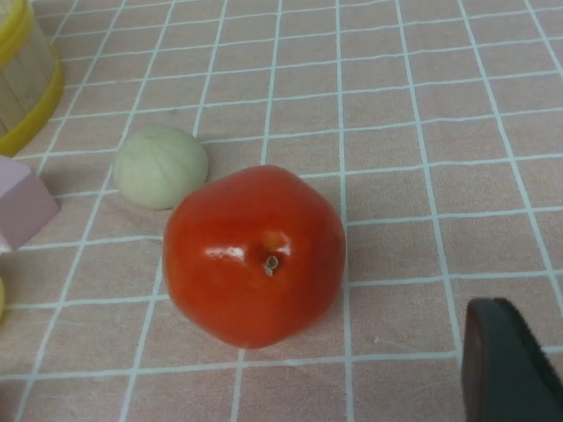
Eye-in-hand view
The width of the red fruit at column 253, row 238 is 78 mm.
